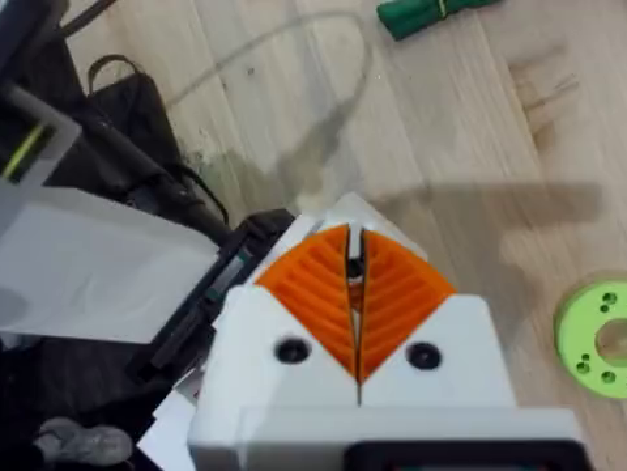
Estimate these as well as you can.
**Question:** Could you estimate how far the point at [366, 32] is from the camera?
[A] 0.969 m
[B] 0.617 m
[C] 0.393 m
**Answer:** C

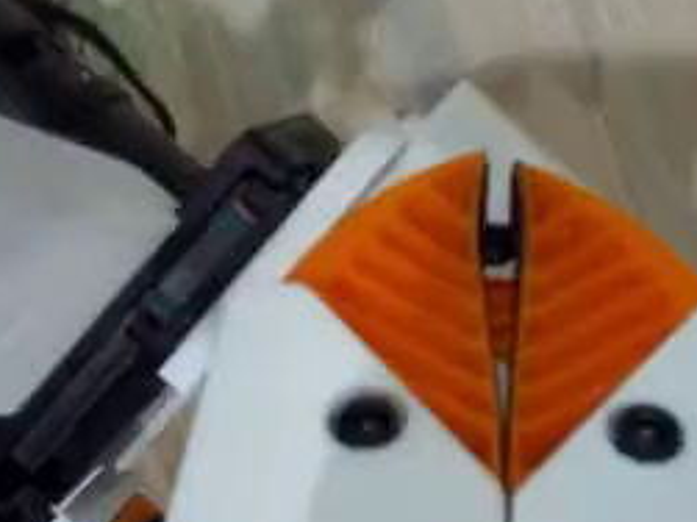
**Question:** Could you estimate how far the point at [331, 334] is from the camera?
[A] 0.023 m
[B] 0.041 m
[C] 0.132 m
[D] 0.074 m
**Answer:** C

